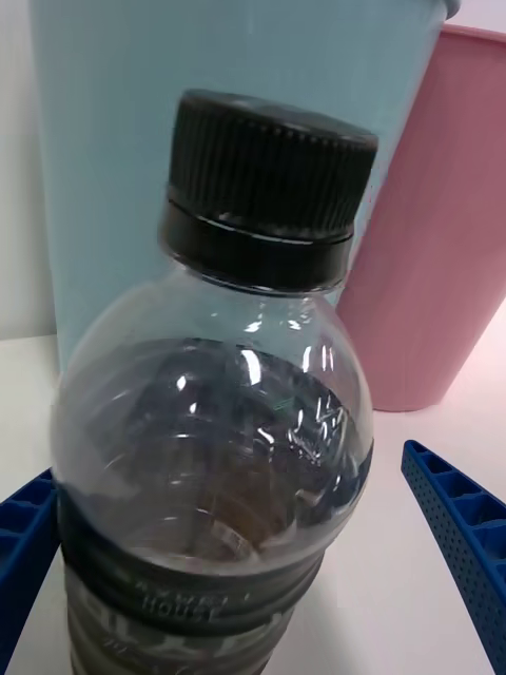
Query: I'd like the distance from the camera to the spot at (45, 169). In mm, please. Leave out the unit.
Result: 163
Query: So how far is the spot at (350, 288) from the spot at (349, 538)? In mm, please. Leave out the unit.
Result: 144
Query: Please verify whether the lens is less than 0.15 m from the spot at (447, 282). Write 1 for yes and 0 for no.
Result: 0
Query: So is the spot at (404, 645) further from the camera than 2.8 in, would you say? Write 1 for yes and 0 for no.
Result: 1
